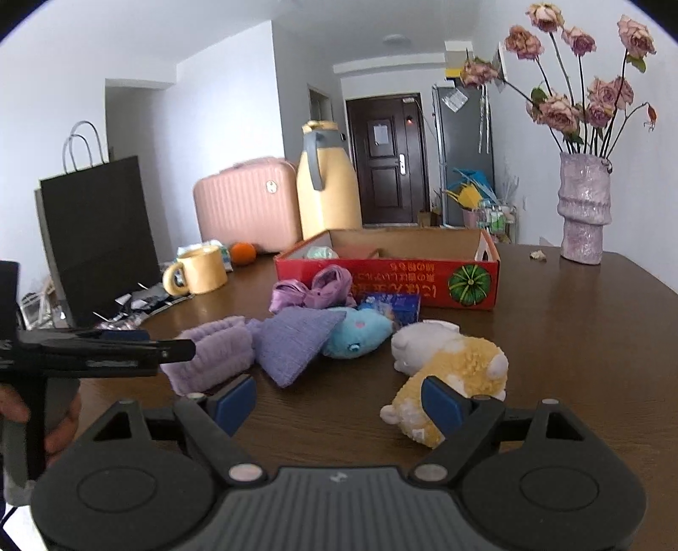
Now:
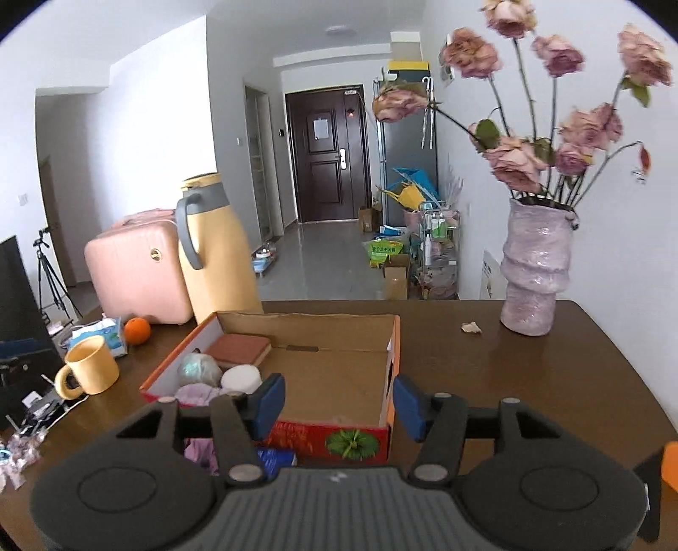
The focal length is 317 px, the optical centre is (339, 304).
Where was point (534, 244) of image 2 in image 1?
[581, 182]
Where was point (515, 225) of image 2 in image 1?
[565, 171]
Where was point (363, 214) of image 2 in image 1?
[422, 217]
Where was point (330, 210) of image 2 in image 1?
[390, 214]
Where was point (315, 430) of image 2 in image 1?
[442, 268]
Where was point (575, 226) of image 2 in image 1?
[610, 170]
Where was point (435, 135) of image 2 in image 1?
[491, 139]
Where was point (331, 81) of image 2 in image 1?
[389, 89]
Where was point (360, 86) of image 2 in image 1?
[418, 94]
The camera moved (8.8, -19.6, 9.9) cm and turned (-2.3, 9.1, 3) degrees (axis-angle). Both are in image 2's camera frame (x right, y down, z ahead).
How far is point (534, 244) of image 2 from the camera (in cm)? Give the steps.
Match in image 1: (581, 182)
Lens distortion: too large to triangulate
Depth ≈ 43.4 cm
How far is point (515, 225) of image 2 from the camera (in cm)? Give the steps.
Match in image 1: (565, 171)
Lens distortion: too large to triangulate
Depth ≈ 46.1 cm
